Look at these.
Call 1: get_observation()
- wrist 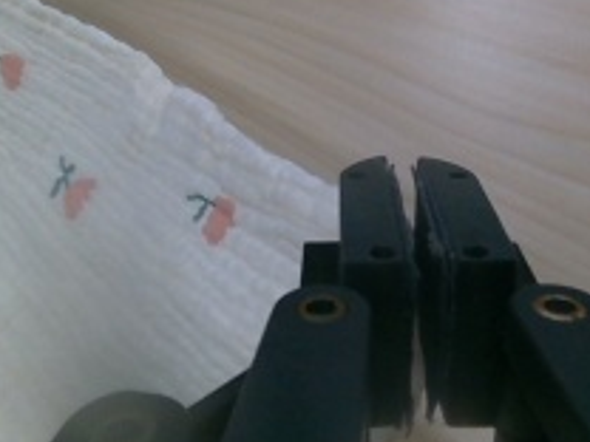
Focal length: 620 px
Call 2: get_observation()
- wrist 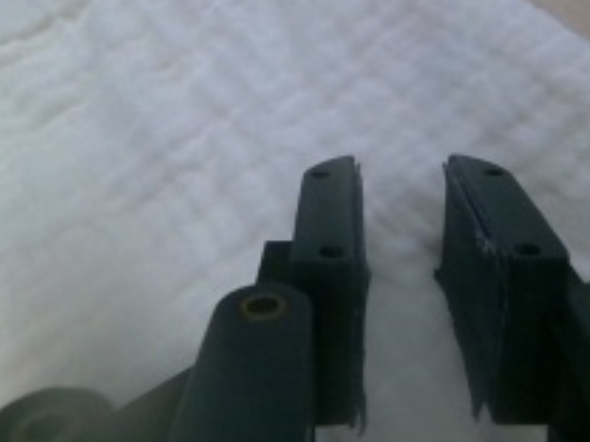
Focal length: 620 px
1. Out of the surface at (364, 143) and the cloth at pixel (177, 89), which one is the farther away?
cloth at pixel (177, 89)
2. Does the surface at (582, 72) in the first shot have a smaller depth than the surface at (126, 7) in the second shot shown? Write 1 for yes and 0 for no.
0
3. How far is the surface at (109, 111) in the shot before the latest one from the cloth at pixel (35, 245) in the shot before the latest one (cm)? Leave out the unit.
5.6
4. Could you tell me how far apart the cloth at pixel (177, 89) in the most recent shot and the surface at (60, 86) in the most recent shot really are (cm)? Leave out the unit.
3.0
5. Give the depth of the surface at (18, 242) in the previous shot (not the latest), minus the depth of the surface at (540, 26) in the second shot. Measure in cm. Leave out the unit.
13.1
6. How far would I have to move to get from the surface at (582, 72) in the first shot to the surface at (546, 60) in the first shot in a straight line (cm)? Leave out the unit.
1.5
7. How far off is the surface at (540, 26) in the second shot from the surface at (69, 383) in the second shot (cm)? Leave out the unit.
10.2
